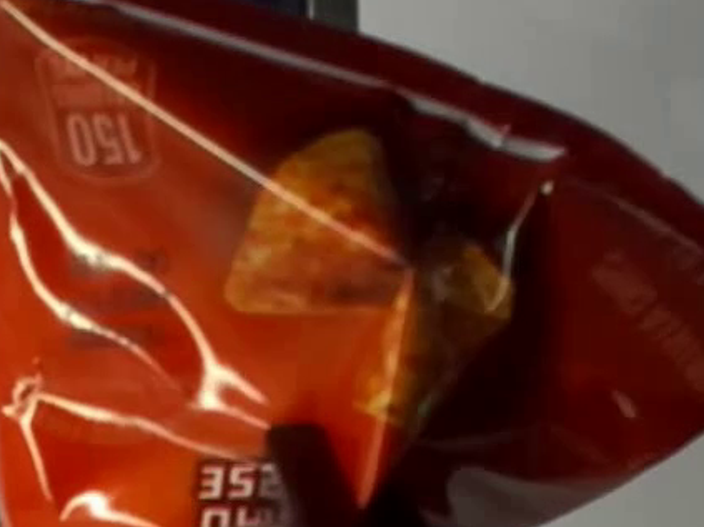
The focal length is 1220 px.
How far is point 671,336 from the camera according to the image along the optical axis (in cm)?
16.5

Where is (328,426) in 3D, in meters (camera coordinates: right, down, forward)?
(-0.003, 0.021, 0.160)

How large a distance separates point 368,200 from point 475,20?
322 mm

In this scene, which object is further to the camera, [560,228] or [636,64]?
[636,64]

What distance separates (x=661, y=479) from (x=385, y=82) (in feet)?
0.880

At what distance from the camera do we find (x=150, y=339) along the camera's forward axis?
0.545 feet

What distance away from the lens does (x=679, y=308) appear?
0.164 meters

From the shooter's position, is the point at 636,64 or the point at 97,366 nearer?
the point at 97,366

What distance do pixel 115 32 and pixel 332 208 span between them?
0.037m

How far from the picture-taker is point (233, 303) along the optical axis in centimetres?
16.3

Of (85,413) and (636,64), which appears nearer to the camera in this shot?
(85,413)

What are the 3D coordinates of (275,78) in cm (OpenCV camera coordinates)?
(-1.0, -2.4, 16.2)

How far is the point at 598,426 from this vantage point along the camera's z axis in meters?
0.167

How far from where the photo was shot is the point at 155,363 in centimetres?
16.6

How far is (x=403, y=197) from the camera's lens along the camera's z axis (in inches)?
6.32

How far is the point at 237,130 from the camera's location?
0.160 metres

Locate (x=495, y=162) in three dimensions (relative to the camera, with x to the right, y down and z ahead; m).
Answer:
(0.017, -0.012, 0.162)

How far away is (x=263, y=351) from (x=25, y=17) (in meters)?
0.054

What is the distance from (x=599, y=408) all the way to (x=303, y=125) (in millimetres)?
53

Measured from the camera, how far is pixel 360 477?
0.494 ft

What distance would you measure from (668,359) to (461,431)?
0.087ft
